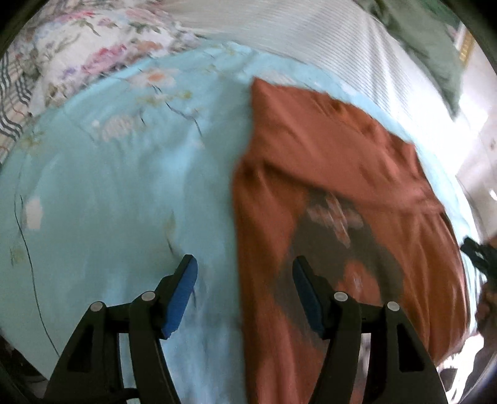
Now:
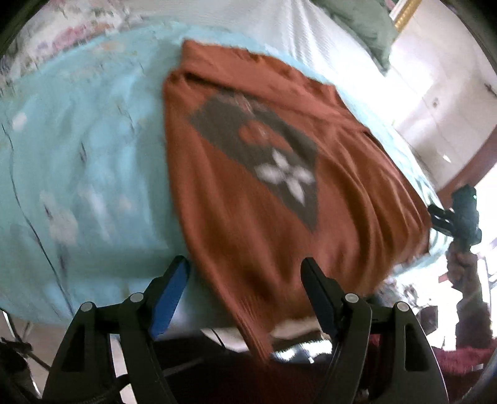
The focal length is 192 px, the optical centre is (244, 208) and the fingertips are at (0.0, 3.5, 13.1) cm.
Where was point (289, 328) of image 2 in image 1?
out of view
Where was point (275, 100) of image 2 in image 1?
[371, 200]
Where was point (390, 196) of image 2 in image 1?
[448, 314]
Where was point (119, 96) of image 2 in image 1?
[168, 207]
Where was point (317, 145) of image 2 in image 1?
[402, 272]
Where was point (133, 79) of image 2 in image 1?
[188, 158]
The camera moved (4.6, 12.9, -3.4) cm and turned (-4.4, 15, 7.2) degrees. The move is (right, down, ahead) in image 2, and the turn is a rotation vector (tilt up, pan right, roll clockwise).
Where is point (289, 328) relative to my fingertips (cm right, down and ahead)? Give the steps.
In image 1: out of view, so can't triangulate
Estimated depth ≈ 13.7 cm
Right of the camera ≈ 3.8 cm
Down from the camera ≈ 10.2 cm
From the fingertips = (right, down, depth) - fingertips = (3.8, 10.2, 13.7) - (0.0, 3.5, 13.1) = (3.8, 6.7, 0.6) cm
Between the fingers? no
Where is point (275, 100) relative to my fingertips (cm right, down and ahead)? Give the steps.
In image 1: (371, 200)
Lens distortion: too large to triangulate
Estimated depth ≈ 27.1 cm
Right of the camera ≈ 5.1 cm
Down from the camera ≈ -17.4 cm
From the fingertips = (right, down, depth) - fingertips = (5.1, -17.4, 27.1) - (0.0, 3.5, 13.1) = (5.1, -20.9, 14.0) cm
Between the fingers? no
